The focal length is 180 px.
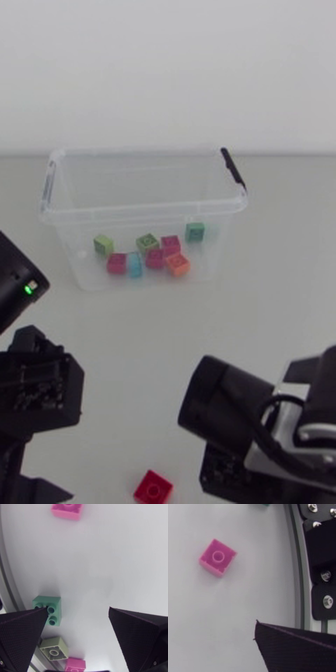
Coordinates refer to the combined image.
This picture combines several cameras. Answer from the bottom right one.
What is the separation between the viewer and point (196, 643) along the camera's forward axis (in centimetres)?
19.0

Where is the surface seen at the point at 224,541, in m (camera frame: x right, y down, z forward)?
(-0.033, -0.059, 0.220)

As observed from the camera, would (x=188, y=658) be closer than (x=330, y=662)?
No

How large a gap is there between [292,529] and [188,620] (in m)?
0.178

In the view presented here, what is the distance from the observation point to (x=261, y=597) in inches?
8.65

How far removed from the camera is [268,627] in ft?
0.320

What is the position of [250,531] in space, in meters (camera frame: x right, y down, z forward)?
(0.001, -0.075, 0.233)

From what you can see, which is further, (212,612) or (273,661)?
(212,612)

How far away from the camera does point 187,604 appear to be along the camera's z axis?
19.5cm

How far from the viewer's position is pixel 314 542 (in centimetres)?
19.3

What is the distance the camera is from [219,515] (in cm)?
22.6

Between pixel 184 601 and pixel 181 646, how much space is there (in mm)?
53

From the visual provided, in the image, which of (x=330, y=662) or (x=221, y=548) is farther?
(x=221, y=548)

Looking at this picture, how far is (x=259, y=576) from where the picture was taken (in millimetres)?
224

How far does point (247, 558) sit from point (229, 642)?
10.5 cm

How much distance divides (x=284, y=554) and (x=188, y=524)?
0.134m

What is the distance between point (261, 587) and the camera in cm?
22.2
